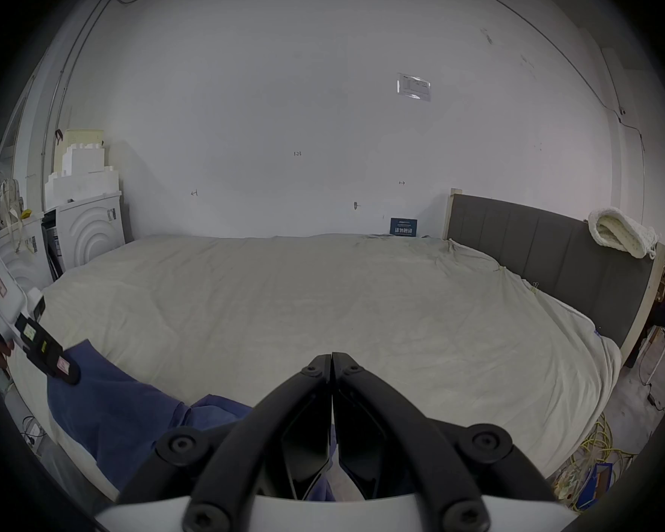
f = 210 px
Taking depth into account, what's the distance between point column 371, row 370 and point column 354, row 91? About 52.2 in, straight-line.
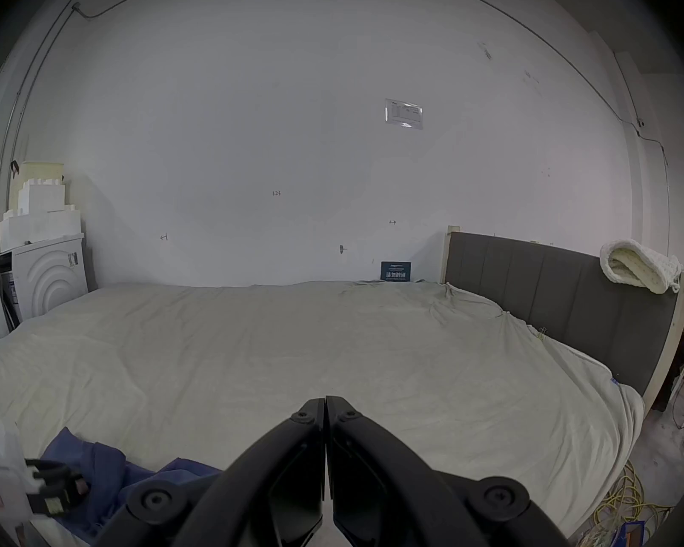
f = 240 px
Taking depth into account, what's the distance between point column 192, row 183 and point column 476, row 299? About 57.7 in, straight-line.
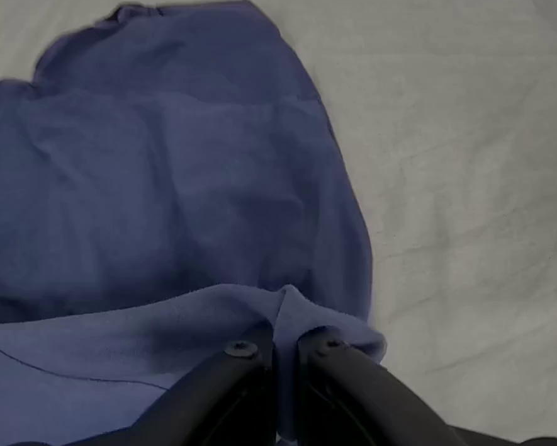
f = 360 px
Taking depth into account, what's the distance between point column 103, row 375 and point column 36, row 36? About 13.1 in, straight-line.
